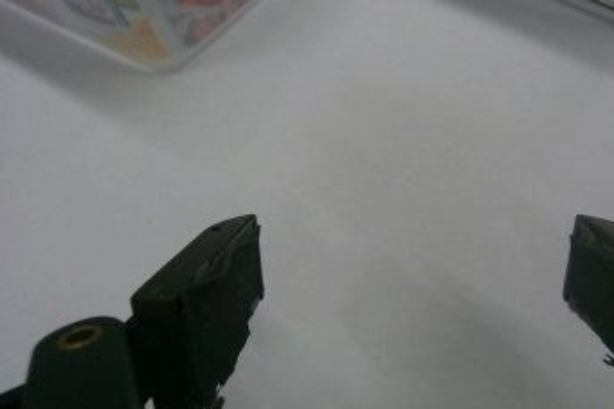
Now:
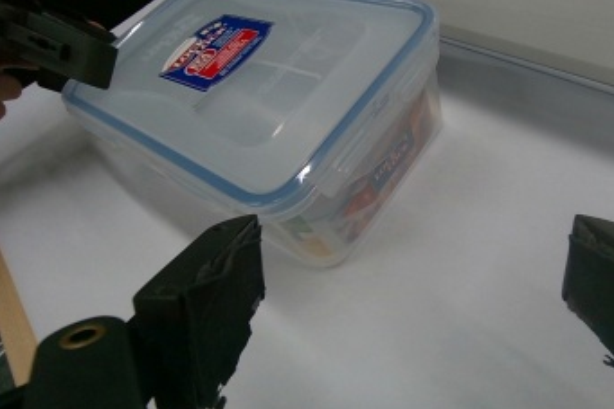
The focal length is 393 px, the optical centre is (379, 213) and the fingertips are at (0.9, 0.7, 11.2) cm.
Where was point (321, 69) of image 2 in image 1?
out of view
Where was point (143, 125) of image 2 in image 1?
out of view
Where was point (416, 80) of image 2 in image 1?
out of view
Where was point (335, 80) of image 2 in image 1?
out of view
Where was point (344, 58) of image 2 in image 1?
out of view
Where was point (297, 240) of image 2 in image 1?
[124, 25]
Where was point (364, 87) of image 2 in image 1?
out of view
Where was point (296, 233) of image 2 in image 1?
[119, 9]
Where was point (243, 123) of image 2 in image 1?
out of view
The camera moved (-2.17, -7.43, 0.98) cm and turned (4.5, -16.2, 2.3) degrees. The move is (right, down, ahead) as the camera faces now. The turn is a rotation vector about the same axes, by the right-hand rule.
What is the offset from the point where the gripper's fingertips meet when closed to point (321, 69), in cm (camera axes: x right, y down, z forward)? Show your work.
Same point in image 1: out of view, so can't triangulate
Estimated depth ≈ 16.8 cm
Right of the camera = (x − centre x) × depth ÷ focal length = (321 − 379) × 16.8 ÷ 393 = -2.5 cm
Down from the camera = (y − centre y) × depth ÷ focal length = (69 − 213) × 16.8 ÷ 393 = -6.2 cm
From the fingertips = (right, down, depth) − fingertips = (-2.5, -6.2, 16.8) − (0.9, 0.7, 11.2) = (-3.4, -6.9, 5.6) cm
Would closing now pinch that exact spot? no
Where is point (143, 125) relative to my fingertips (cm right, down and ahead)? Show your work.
Same point in image 1: out of view, so can't triangulate
Estimated depth ≈ 18.1 cm
Right of the camera = (x − centre x) × depth ÷ focal length = (143 − 379) × 18.1 ÷ 393 = -10.9 cm
Down from the camera = (y − centre y) × depth ÷ focal length = (125 − 213) × 18.1 ÷ 393 = -4.1 cm
From the fingertips = (right, down, depth) − fingertips = (-10.9, -4.1, 18.1) − (0.9, 0.7, 11.2) = (-11.8, -4.8, 6.9) cm
Would closing now pinch that exact spot? no
